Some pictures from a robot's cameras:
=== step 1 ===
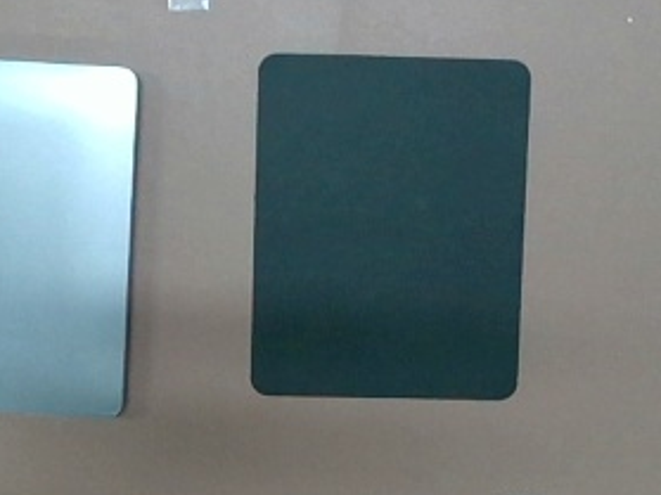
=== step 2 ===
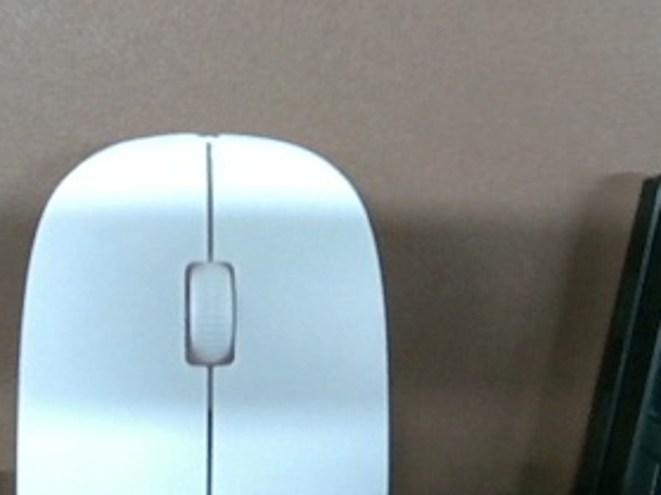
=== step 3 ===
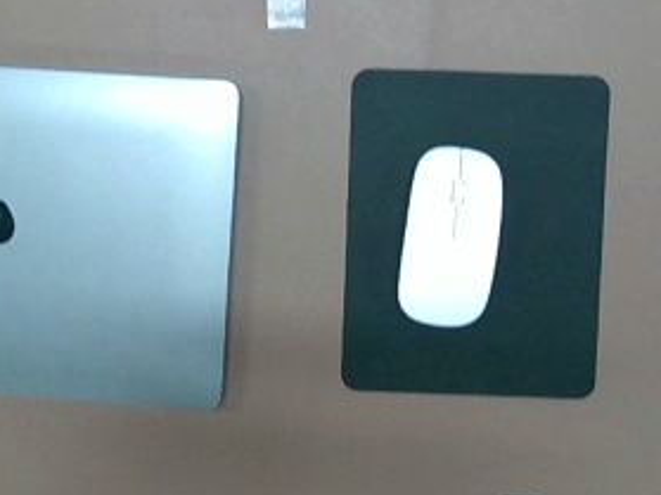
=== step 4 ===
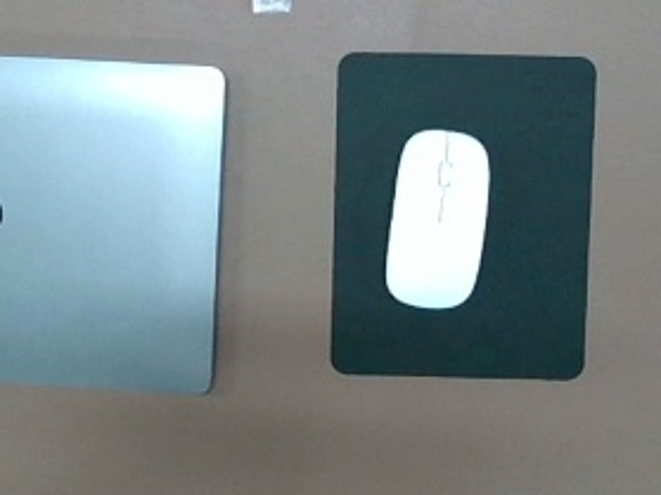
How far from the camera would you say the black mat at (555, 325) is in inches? Approximately 24 inches.
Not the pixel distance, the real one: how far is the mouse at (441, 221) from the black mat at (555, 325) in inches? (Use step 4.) About 4 inches apart.
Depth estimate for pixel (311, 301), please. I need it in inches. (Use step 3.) Its depth is about 24 inches.
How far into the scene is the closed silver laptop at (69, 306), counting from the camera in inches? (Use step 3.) Roughly 23 inches from the viewpoint.
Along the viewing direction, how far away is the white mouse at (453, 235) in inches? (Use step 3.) Close to 23 inches.
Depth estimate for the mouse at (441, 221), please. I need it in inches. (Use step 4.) Maybe 23 inches.
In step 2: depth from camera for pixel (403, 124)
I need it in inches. Its depth is about 6 inches.
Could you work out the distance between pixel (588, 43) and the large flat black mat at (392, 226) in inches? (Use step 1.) roughly 6 inches
